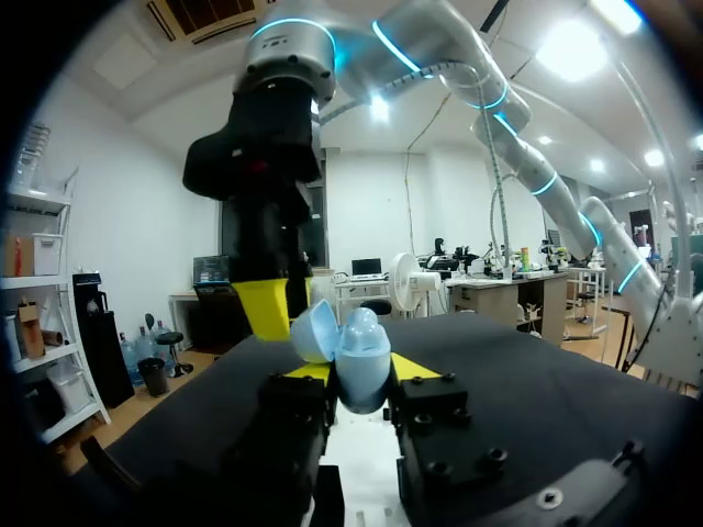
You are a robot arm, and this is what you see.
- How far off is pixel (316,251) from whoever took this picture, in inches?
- I'd estimate 112.3 in.
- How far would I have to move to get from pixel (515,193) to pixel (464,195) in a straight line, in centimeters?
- About 91.3 cm, straight-line.
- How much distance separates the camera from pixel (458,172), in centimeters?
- I'd say 263.4 cm.
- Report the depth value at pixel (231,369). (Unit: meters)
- Somewhere near 0.348 m.
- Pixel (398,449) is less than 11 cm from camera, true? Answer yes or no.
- no
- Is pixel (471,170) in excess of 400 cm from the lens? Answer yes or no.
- no
